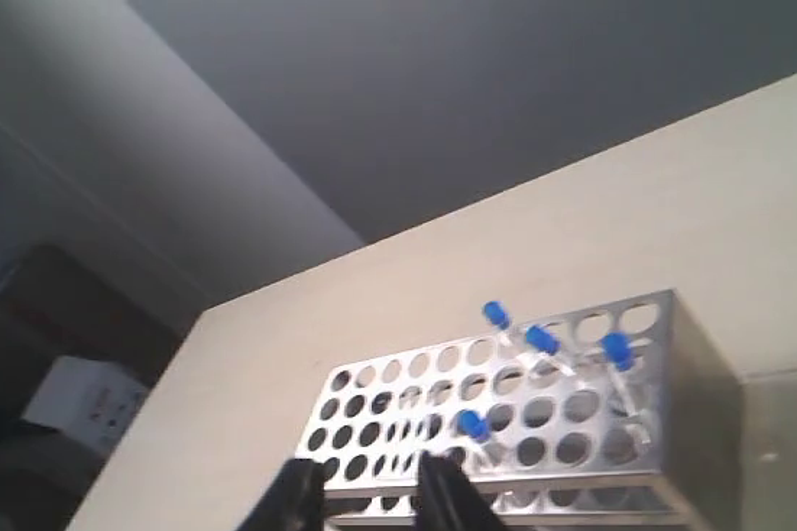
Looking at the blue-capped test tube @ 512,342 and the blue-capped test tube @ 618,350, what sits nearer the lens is the blue-capped test tube @ 618,350.
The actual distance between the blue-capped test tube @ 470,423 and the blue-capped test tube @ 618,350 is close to 8 centimeters.
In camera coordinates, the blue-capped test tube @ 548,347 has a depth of 36 centimeters.
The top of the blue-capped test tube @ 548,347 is 12 centimeters above the table.
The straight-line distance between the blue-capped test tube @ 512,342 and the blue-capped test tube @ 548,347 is 5 centimeters.
